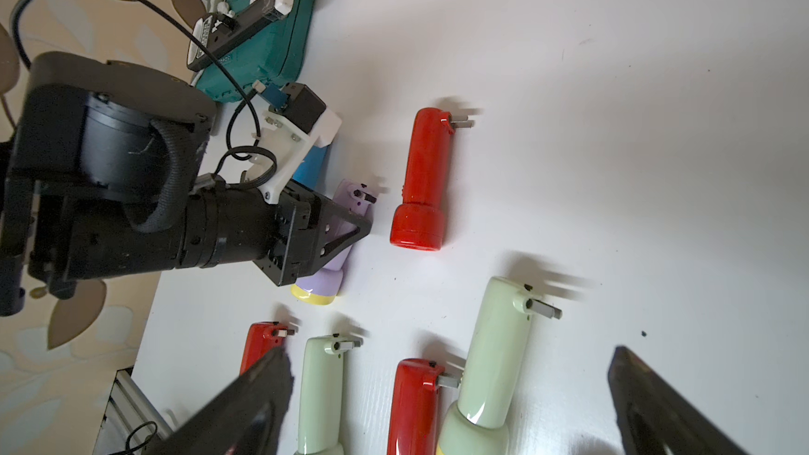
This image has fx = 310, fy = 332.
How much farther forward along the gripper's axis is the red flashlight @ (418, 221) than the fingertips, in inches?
6.3
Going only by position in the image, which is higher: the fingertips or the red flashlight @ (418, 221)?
the red flashlight @ (418, 221)
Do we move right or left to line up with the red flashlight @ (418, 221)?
left
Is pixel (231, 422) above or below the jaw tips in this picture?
below
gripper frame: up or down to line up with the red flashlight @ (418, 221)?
down
